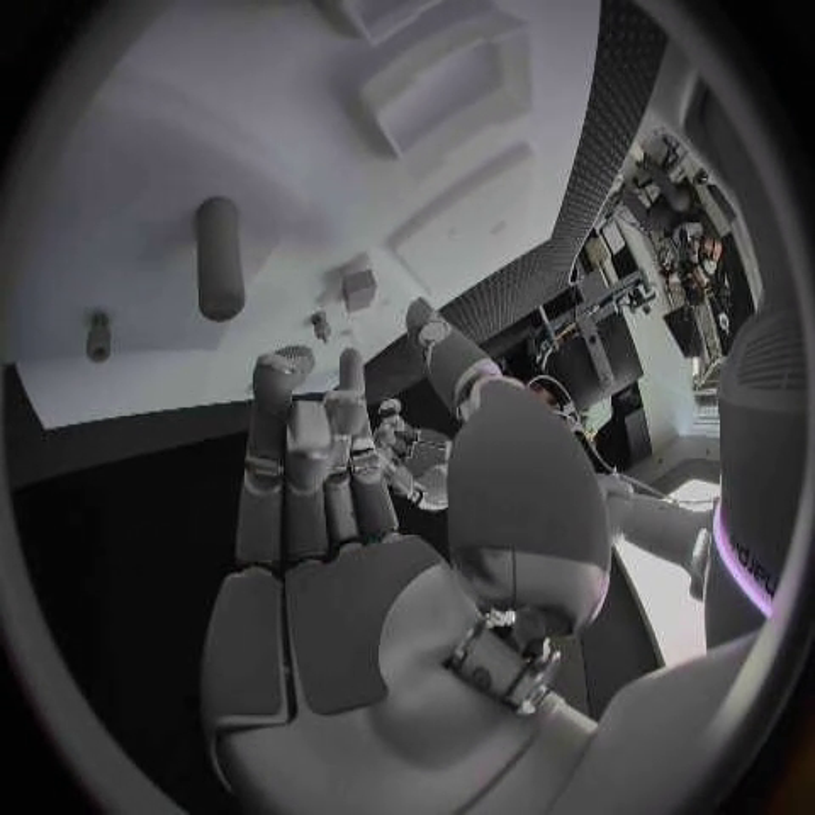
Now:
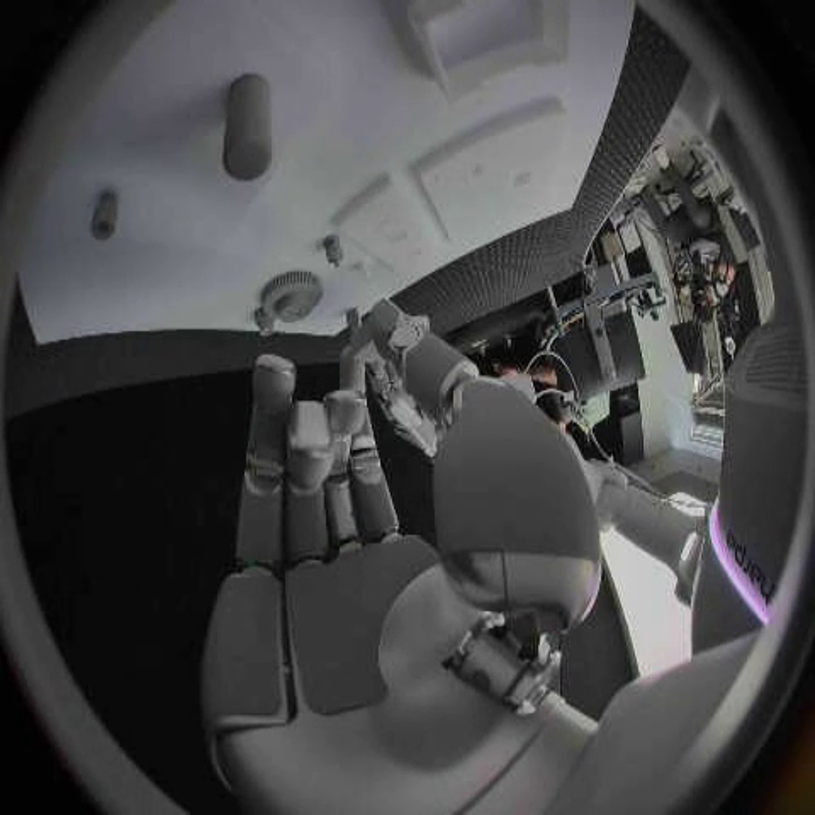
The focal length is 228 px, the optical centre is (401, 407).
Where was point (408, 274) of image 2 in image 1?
[396, 329]
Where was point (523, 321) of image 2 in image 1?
[517, 340]
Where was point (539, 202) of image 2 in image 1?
[517, 242]
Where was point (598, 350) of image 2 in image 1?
[593, 357]
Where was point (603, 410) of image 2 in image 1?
[605, 414]
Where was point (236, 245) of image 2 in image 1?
[228, 334]
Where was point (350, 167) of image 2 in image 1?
[327, 253]
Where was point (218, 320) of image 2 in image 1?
[217, 395]
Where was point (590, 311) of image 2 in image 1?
[581, 320]
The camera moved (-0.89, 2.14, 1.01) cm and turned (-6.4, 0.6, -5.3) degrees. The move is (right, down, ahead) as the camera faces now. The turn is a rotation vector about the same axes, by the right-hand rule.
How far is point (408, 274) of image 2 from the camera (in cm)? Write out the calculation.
Match in image 1: (396, 329)
Lens distortion: too large to triangulate
Depth ≈ 26.8 cm
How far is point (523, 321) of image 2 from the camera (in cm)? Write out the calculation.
Match in image 1: (517, 340)
Lens distortion: too large to triangulate
Depth ≈ 117.5 cm
